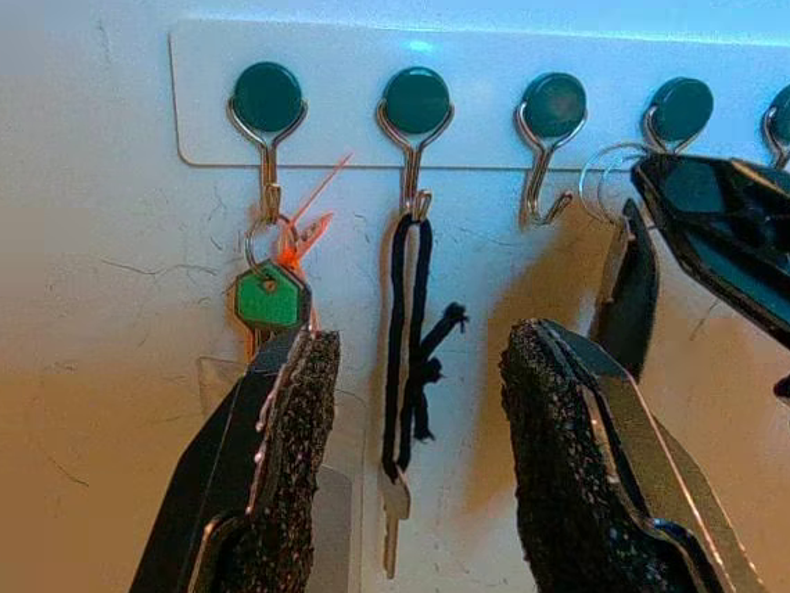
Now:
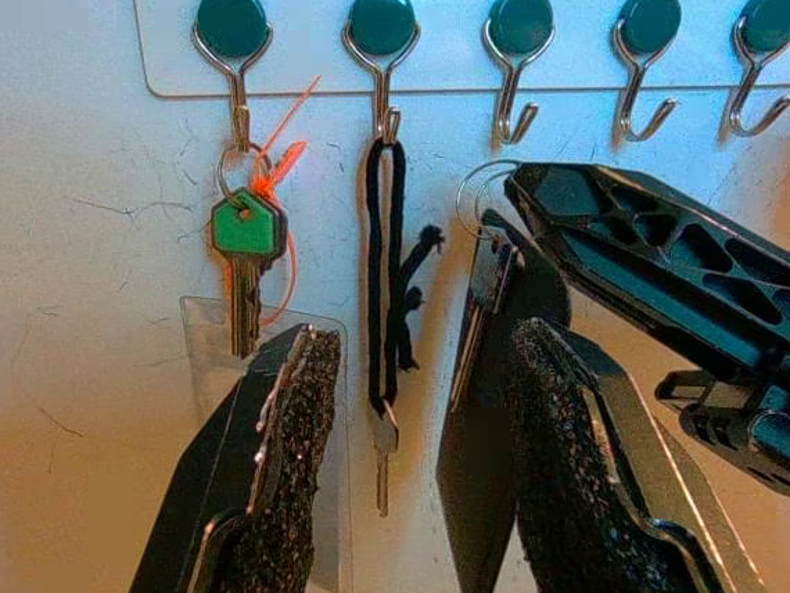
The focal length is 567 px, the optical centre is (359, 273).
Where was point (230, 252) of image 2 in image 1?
[252, 322]
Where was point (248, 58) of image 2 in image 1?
[281, 132]
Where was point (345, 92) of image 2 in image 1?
[375, 166]
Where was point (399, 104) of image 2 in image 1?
[430, 183]
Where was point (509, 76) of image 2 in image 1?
[540, 157]
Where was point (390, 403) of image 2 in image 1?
[402, 469]
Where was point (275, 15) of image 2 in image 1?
[310, 92]
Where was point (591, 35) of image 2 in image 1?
[622, 120]
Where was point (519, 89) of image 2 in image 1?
[549, 169]
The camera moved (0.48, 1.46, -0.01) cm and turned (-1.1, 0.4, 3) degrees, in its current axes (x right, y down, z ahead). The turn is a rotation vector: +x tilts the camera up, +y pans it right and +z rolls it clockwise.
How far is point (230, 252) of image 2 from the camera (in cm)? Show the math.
Match in image 1: (252, 322)
Lens distortion: small
Corrected for the turn = (252, 322) rotated by (1.1, -0.4, -3) degrees = (250, 317)
Disparity in y = 317 - 252 = 65 px
Pixels from centre = 317 - 273 = 44 px
Depth = (focal length * move down - pixels from centre * move ahead) / disparity = (567 * 1.46 - 44 * (-0.01)) / 65 = (827.82 - (-0.44)) / 65 = 828.26 / 65 = 12.7 cm
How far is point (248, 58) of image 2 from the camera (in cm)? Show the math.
Match in image 1: (281, 132)
Lens distortion: small
Corrected for the turn = (281, 132) rotated by (1.1, -0.4, -3) degrees = (269, 125)
Disparity in y = 125 - 58 = 67 px
Pixels from centre = 125 - 273 = -148 px
Depth = (focal length * move down - pixels from centre * move ahead) / disparity = (567 * 1.46 - (-148) * (-0.01)) / 67 = (827.82 - 1.48) / 67 = 826.34 / 67 = 12.3 cm
